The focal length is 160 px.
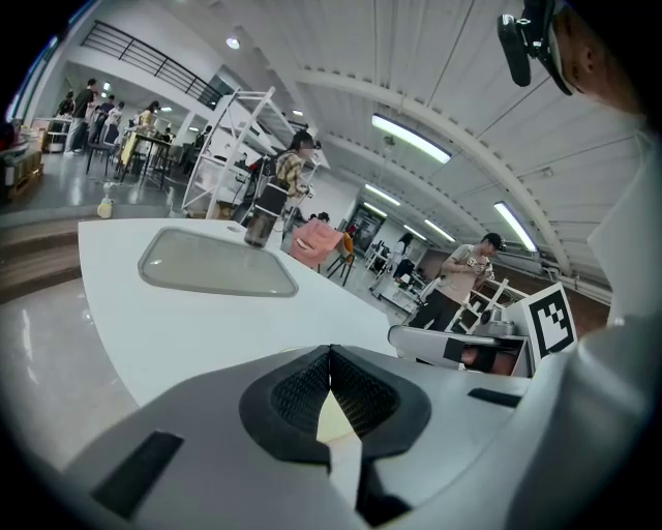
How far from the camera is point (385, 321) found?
55.1cm

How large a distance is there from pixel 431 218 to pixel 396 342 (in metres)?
5.484

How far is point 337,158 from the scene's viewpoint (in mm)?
4180

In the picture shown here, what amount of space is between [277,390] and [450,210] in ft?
15.238

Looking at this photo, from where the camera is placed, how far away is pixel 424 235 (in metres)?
4.513

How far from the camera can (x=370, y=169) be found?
151.20 inches

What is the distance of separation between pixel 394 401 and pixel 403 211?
207.18 inches

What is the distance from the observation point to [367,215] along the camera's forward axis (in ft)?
15.487

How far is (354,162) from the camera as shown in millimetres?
3887

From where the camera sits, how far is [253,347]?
0.212 meters

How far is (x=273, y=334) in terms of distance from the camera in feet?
0.832

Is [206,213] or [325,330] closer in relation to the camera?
[325,330]

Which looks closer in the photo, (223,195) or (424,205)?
(223,195)

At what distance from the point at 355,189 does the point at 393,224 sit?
1.633 m

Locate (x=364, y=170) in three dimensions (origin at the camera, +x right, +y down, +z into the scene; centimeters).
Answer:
(101.0, -282.2, 409.0)

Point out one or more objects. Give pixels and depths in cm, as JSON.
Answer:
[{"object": "tray", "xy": [215, 262], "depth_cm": 32.5}]

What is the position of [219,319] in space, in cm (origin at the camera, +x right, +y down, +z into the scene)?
(-17.9, 8.5, 21.6)

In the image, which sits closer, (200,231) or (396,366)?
(396,366)
